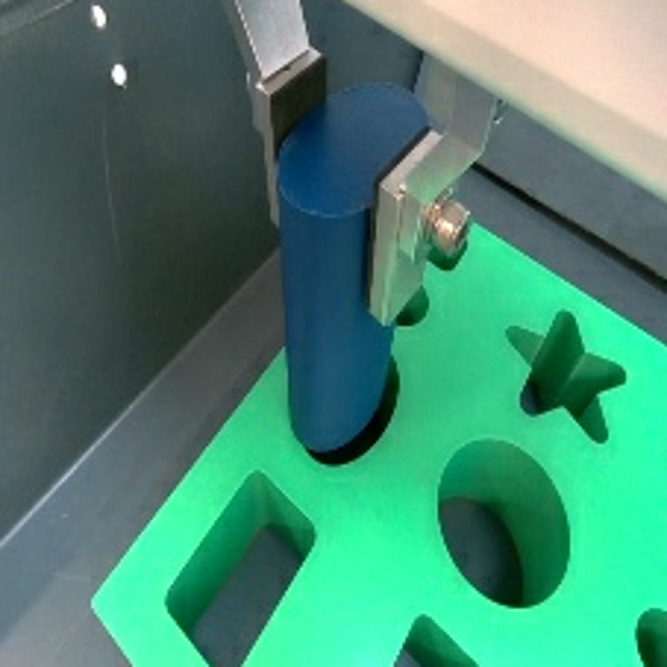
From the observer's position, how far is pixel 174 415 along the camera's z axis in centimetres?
25.5

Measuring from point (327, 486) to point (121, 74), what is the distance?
6.60 inches

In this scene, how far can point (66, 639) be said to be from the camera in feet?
0.66

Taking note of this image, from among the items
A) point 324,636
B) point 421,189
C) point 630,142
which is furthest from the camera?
point 324,636

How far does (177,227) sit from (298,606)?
165 millimetres

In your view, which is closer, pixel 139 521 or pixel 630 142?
pixel 630 142

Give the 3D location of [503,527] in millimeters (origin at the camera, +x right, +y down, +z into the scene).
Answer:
(87, 74, 235)

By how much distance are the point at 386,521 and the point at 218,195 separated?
170 millimetres

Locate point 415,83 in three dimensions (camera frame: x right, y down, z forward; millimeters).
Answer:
(68, -156, 384)

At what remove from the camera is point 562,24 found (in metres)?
0.07

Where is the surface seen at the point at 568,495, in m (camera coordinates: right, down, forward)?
(0.097, 0.050, 0.192)

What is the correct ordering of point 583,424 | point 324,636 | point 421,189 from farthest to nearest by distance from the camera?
point 583,424 → point 324,636 → point 421,189

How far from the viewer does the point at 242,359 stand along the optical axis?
0.900 feet

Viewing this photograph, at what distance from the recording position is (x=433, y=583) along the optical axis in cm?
17.3

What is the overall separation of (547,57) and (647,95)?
14 millimetres

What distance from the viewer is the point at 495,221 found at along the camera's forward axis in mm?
341

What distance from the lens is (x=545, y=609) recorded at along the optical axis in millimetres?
170

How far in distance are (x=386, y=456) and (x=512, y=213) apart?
215 mm

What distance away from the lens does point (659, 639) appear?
0.18 meters

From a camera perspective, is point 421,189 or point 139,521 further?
point 139,521

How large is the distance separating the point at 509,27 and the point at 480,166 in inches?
12.59

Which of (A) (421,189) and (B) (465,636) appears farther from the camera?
(B) (465,636)

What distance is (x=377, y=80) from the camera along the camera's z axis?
35.0cm
